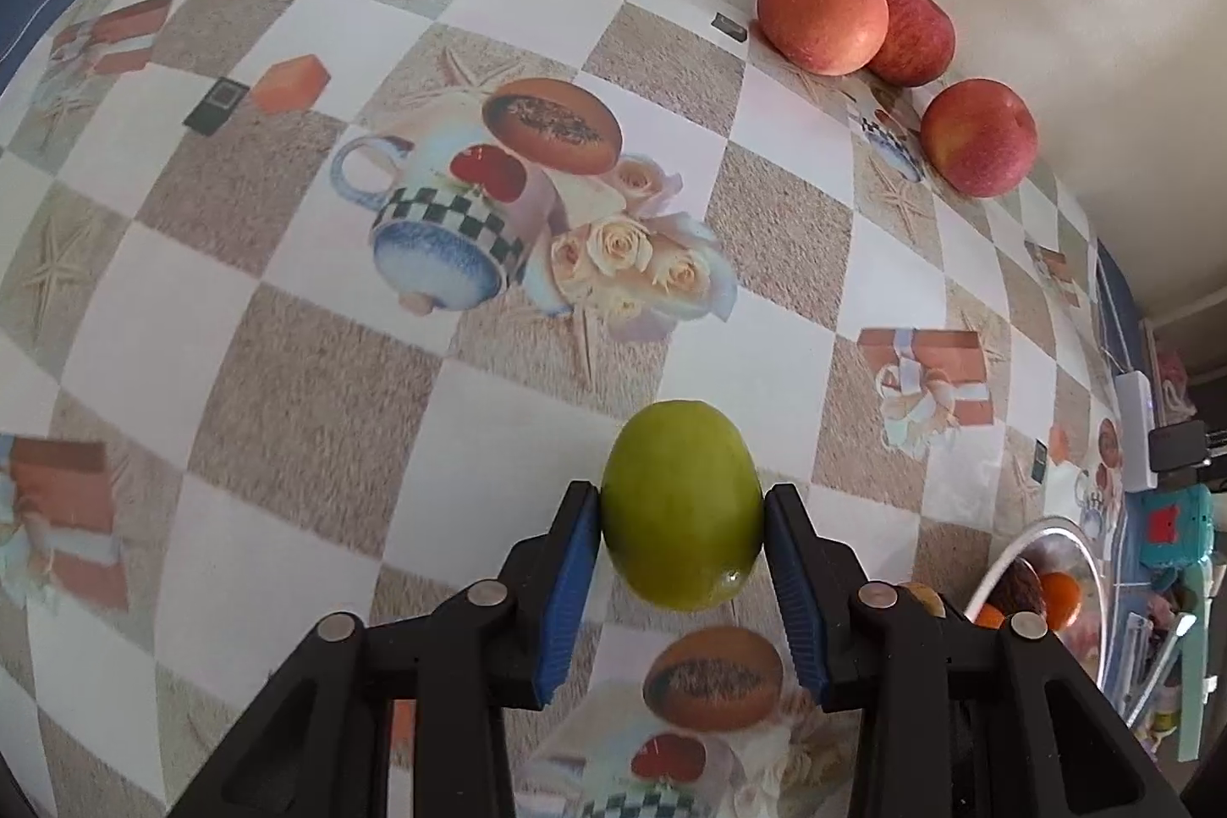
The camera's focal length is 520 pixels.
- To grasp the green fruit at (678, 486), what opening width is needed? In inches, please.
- 1.4 in
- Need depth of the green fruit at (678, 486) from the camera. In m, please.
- 0.107 m
